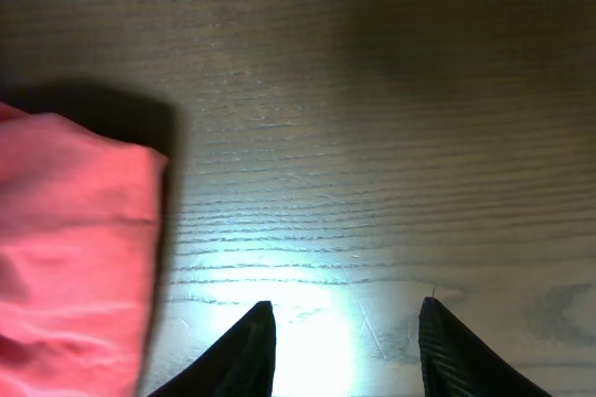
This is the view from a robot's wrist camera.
### How far should I advance the hand so its fingertips are level with the red cloth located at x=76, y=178? Measure in cm. A rough figure will do.
8 centimetres

### As viewed from the wrist camera, by how much is the red cloth above or below the gripper's line? Measure in cm. A rough figure will do.
Up: 1 centimetre

### Should the end effector go left or right so it's aligned with the red cloth?
Left

